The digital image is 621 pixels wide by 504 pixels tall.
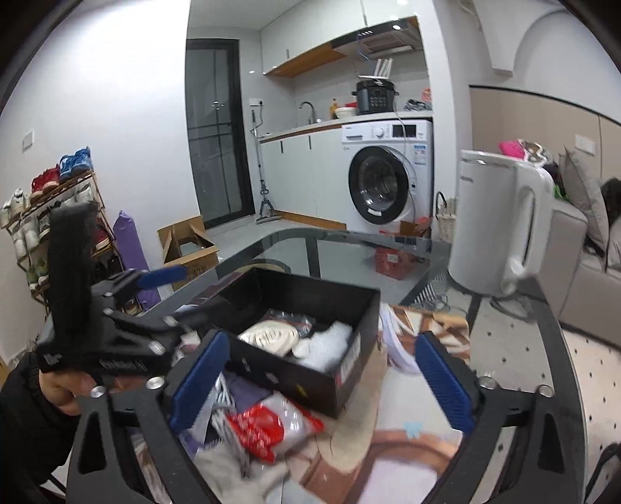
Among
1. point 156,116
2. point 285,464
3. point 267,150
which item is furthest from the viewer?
point 267,150

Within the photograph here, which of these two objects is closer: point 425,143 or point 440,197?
point 425,143

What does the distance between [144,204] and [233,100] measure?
4.886 ft

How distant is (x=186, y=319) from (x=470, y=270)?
0.394 meters

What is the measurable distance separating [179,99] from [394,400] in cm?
180.6

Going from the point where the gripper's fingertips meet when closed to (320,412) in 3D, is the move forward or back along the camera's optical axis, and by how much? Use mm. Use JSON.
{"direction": "forward", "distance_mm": 60}

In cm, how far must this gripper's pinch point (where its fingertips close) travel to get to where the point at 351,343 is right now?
6.0

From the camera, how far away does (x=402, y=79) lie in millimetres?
1388

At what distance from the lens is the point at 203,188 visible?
80.14 inches

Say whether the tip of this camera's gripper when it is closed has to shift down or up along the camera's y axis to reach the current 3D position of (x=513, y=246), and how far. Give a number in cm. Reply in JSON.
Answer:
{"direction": "up", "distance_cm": 7.1}

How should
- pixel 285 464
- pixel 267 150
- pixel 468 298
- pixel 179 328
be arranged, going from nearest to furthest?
pixel 179 328
pixel 285 464
pixel 468 298
pixel 267 150

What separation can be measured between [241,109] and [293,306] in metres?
2.469

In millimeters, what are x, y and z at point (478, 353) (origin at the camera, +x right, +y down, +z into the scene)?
(578, 312, 699)

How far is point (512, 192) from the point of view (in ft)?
0.798

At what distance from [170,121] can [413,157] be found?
1.514 metres

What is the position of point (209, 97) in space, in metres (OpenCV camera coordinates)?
(-1.104, -1.678, 1.683)

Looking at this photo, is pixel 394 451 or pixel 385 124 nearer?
pixel 394 451

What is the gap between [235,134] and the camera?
2.036 metres

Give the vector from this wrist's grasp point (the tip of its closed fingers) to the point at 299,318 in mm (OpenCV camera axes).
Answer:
(-31, 29, 176)

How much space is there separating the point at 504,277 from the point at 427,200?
3.377ft

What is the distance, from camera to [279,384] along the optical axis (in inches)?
7.75

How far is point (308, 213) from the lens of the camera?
2.105m

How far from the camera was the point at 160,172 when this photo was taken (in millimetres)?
1173

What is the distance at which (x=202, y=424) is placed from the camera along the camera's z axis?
162mm

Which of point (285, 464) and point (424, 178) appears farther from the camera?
point (424, 178)

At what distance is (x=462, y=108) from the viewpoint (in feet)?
3.202

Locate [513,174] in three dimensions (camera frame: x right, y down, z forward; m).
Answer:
(0.267, -0.132, 0.232)
